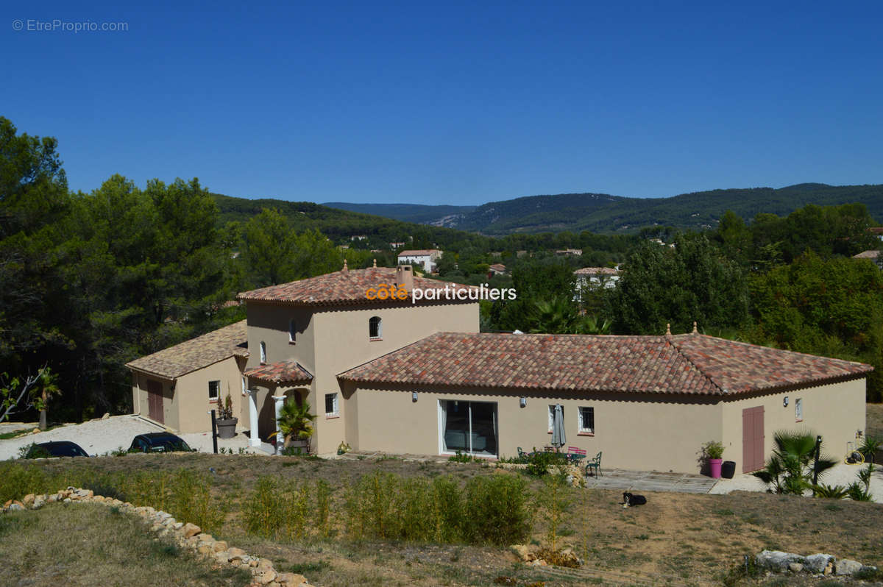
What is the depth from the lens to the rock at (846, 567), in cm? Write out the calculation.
Opposite edges: (833, 566), (863, 567)
Actual span across the view ≈ 41.1 cm
Span in the image = √((863 - 833)² + (567 - 566)²) = 30 px
Focal length ≈ 740 px
Depth = focal length × actual span / span in the image = 740 × 41.1 / 30 = 1013.8 cm
